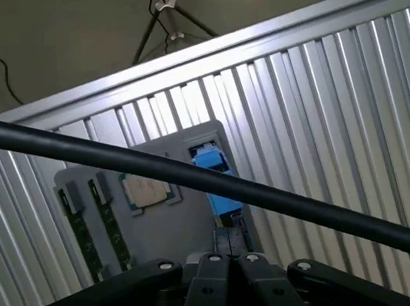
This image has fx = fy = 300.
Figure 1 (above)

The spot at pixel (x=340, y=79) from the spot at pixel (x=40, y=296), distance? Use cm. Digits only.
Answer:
45.0
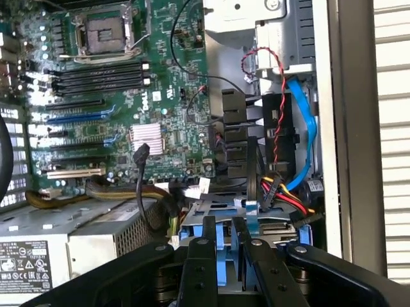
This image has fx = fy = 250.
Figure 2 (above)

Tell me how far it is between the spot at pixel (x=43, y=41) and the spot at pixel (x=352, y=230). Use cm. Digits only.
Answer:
46.5
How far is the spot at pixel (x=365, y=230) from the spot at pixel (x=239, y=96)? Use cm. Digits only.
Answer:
17.2
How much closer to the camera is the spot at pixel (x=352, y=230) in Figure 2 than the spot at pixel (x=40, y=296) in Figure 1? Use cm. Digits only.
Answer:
17.6
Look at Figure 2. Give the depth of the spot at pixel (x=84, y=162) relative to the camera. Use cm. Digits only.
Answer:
37.8
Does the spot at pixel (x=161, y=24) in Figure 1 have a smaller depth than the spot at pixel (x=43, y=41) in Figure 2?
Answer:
no
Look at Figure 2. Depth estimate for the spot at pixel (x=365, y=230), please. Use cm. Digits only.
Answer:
19.7
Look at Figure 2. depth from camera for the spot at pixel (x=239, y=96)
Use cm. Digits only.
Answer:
27.7
